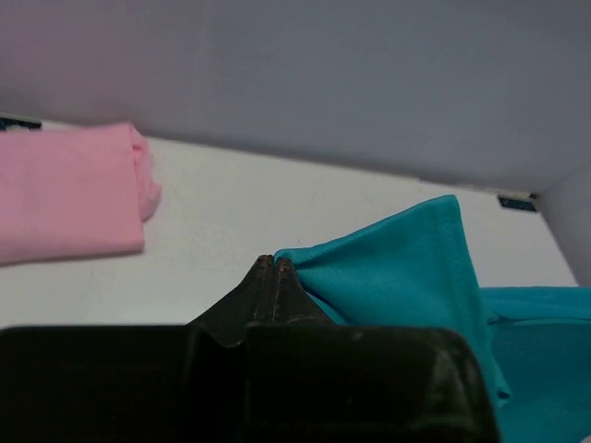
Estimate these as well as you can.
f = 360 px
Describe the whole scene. A dark gripper at the bottom of the view is at a piece of teal cloth, part of which is raised above a white surface. A pink cloth bundle lies on the left side of the surface. A plain grey wall or panel stands behind it.
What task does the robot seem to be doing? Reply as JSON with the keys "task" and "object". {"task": "folding or handling cloth", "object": "teal fabric"}
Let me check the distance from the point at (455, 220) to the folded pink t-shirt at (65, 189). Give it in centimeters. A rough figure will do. Around 45 cm.
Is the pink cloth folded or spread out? Folded
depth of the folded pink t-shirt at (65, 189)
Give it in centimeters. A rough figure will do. Around 45 cm.
